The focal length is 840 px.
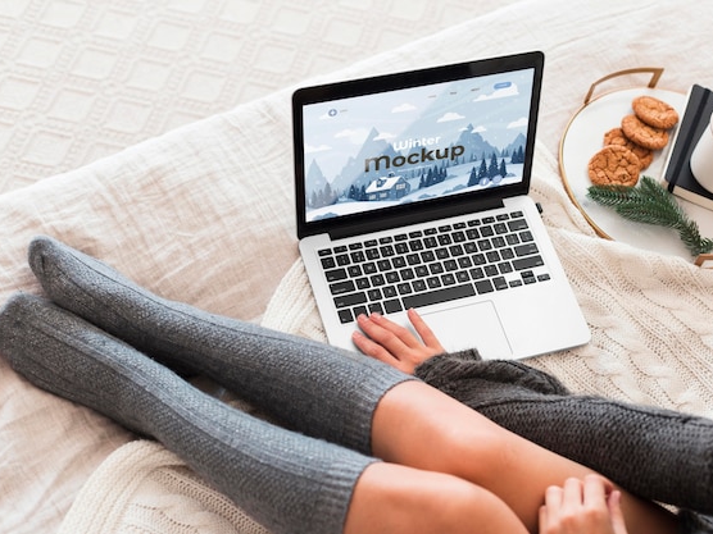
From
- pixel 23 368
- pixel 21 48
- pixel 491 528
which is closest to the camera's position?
pixel 491 528

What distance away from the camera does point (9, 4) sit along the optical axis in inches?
61.1

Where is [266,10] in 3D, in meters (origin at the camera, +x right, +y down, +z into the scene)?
(-0.17, -0.48, 1.60)

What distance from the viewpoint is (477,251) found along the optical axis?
1.05 meters

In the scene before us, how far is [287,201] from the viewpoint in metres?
1.09

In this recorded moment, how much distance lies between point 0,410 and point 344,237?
17.3 inches

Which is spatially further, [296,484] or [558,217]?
[558,217]

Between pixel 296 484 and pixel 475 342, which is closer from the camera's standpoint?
pixel 296 484

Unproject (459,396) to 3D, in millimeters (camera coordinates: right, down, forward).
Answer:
(116, 145, 945)

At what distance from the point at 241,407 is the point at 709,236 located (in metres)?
0.62

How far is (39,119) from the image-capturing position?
57.2 inches

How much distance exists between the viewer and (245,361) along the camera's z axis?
94 centimetres

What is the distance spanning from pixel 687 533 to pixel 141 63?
3.85 feet

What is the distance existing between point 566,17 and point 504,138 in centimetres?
32

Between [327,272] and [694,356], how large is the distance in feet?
1.48

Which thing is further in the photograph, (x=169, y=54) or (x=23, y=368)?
(x=169, y=54)

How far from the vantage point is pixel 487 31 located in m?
1.22

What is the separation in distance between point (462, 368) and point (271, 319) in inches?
9.3

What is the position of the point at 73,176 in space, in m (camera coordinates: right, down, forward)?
(-0.36, -0.12, 1.08)

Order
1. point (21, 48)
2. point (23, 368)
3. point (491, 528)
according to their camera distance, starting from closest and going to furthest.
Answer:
1. point (491, 528)
2. point (23, 368)
3. point (21, 48)

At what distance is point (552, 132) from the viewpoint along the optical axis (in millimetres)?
1160

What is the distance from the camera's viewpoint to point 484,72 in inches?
38.8

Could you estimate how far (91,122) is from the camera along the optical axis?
1.47m
